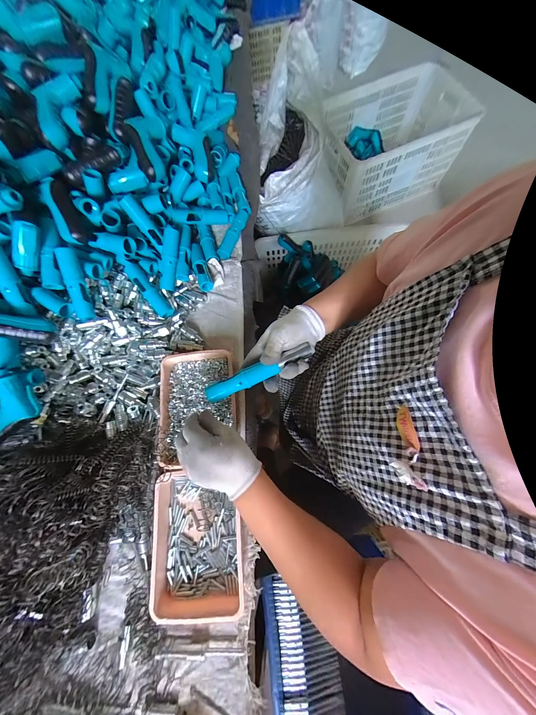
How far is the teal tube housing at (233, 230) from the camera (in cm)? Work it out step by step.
Opposite edges: (246, 207), (221, 259)
Real size ≈ 13.5 cm
Apparent size = √((246 − 221)² + (259 − 207)²) = 58 px
Focal length ≈ 240 px
Distance = focal length × real size / apparent size = 240 × 13.5 / 58 = 55.9 cm
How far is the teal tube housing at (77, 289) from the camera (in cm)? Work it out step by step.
Opposite edges: (63, 246), (87, 320)
Real size ≈ 14.2 cm
Apparent size = √((87 − 63)² + (320 − 246)²) = 78 px
Distance = focal length × real size / apparent size = 240 × 14.2 / 78 = 43.7 cm
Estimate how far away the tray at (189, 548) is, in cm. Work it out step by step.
Opposite edges: (179, 471), (179, 624)
Real size ≈ 24.8 cm
Apparent size = 624 − 471 = 153 px
Distance = focal length × real size / apparent size = 240 × 24.8 / 153 = 38.9 cm
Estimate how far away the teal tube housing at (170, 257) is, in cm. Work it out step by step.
Opposite edges: (172, 226), (166, 290)
Real size ≈ 13.5 cm
Apparent size = √((172 − 166)² + (290 − 226)²) = 64 px
Distance = focal length × real size / apparent size = 240 × 13.5 / 64 = 50.6 cm
